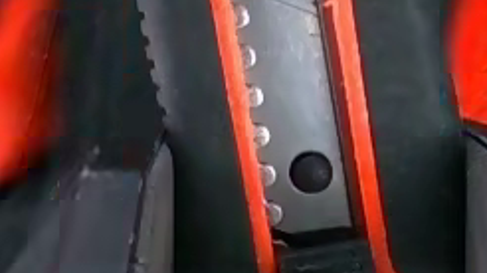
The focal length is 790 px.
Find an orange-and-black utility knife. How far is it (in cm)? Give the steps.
Position in the image: (292, 6)
Endpoints: (163, 101), (446, 68)
Size in the image = sqrt((446 - 163)^2 + (101 - 68)^2) = 285 px
True size: about 3.5 cm
Distance = focal length * true size / size in the image = 790 * 3.5 / 285 = 9.7 cm
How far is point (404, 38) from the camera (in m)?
0.096
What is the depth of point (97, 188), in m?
0.080
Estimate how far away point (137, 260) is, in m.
0.069
